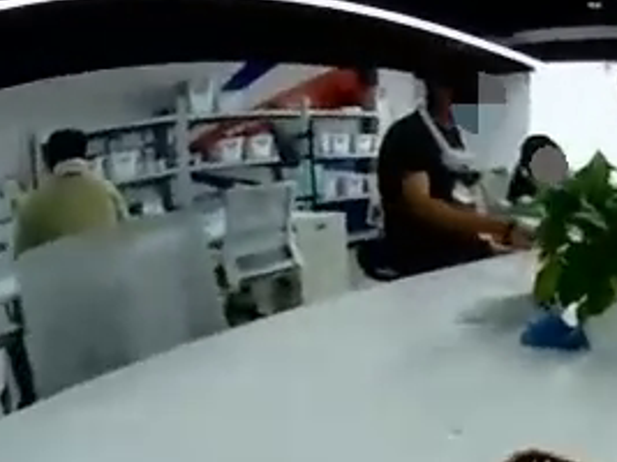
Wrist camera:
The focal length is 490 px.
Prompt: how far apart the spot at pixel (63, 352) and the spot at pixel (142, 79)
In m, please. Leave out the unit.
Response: 4.08

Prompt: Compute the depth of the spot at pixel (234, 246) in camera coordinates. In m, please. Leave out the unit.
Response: 2.65

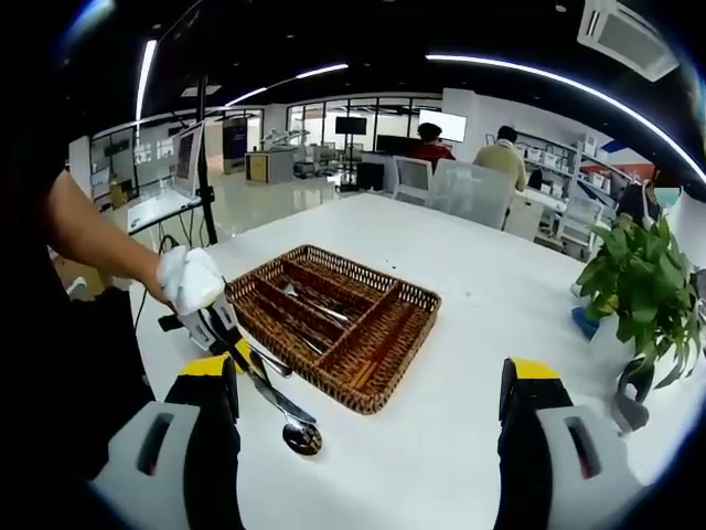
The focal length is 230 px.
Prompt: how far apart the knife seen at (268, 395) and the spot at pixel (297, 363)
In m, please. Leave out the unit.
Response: 0.07

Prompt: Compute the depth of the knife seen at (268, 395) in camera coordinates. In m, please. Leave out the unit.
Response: 0.27

